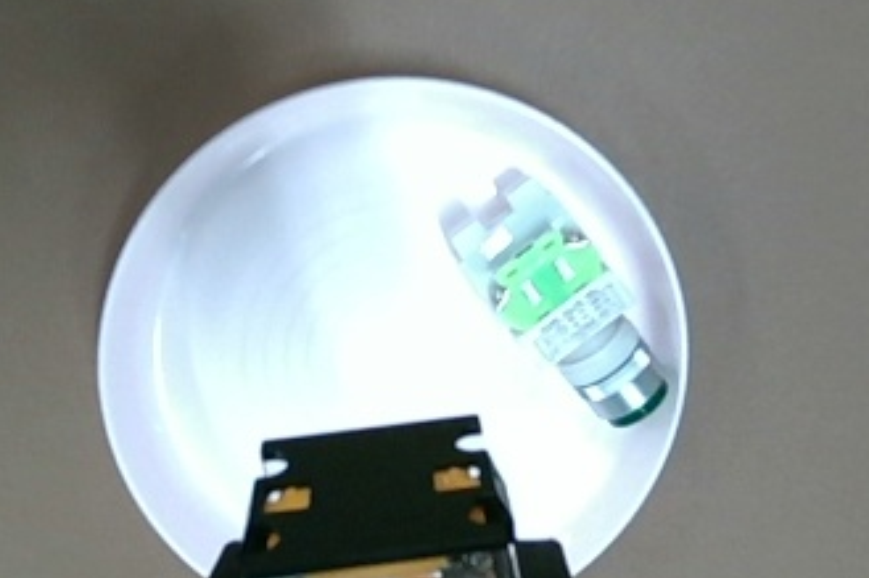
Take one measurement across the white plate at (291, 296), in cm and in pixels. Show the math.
Physical size ~ 18.2 cm
Edges: (101, 327), (685, 323)
Size in the image = sqrt((685 - 101)**2 + (327 - 323)**2) = 584 px
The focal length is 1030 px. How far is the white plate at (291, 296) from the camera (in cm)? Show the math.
Depth = focal length * physical size / size in the image = 1030 * 18.2 / 584 = 32.1 cm
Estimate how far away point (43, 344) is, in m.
0.324
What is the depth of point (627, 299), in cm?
31.0
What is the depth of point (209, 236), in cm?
31.7
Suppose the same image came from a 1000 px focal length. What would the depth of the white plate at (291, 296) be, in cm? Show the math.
Depth = focal length * physical size / size in the image = 1000 * 18.2 / 584 = 31.2 cm
